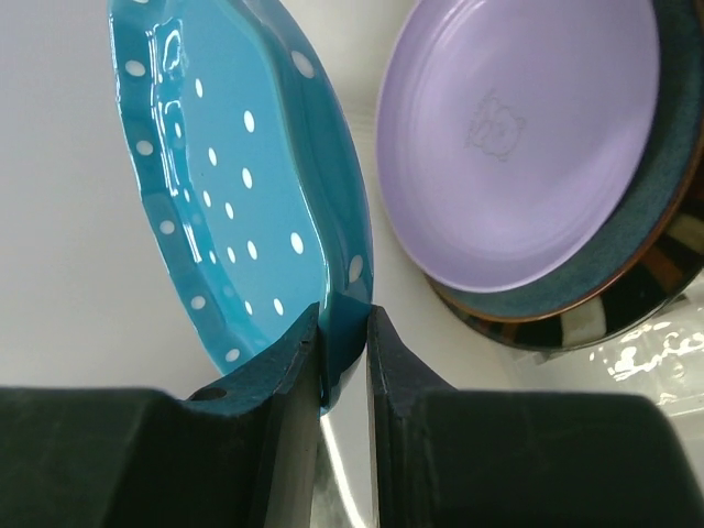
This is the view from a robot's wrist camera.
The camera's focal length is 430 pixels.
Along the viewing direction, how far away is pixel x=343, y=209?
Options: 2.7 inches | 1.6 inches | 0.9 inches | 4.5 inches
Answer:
4.5 inches
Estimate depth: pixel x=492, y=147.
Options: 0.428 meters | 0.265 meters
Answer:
0.265 meters
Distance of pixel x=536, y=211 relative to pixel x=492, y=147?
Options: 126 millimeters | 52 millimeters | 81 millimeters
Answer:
52 millimeters
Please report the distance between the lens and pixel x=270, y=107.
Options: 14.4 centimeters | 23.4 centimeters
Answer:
14.4 centimeters
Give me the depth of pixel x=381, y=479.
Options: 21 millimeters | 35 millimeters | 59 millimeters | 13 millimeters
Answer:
59 millimeters
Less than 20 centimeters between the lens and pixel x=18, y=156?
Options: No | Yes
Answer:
No
